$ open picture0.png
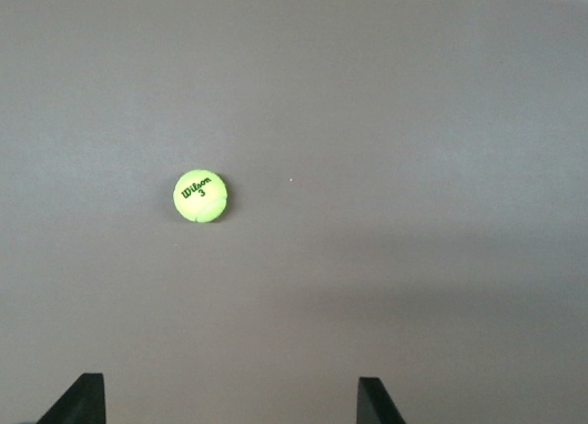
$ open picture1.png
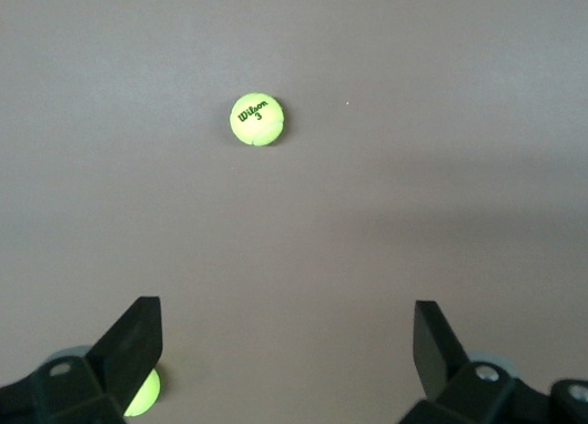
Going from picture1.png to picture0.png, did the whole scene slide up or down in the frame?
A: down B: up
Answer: A
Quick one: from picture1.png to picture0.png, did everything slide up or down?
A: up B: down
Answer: B
